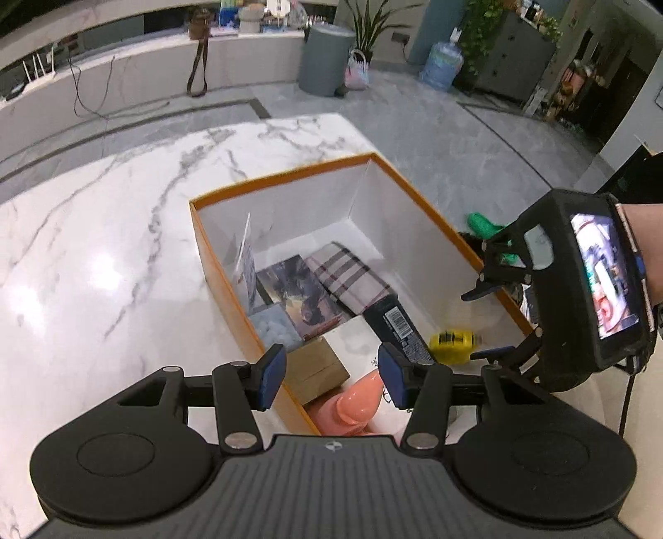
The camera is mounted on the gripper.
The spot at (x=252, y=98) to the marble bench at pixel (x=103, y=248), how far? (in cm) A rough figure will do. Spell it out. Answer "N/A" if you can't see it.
One hundred thirty-six centimetres.
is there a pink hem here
No.
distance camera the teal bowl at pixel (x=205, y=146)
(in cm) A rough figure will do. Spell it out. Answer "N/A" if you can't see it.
N/A
